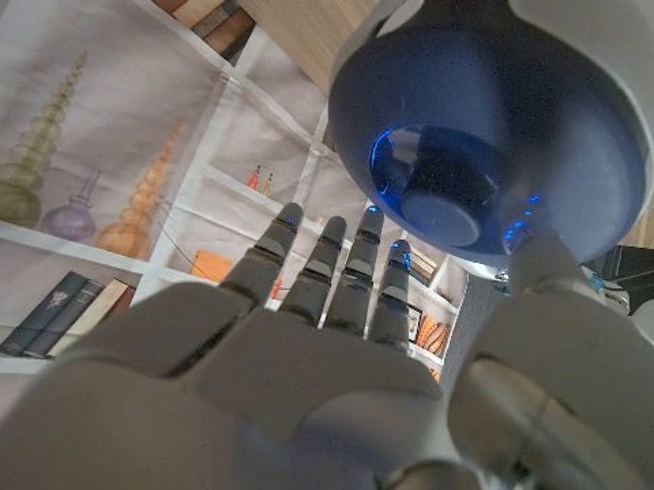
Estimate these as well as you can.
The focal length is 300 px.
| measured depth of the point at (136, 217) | 469 millimeters |
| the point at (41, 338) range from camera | 426 millimeters |
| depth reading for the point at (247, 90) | 541 millimeters |
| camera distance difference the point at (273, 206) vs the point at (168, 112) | 108 millimeters |
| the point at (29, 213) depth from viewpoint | 411 millimeters |
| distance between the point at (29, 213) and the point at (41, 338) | 142 millimeters |
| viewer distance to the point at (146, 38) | 456 millimeters |
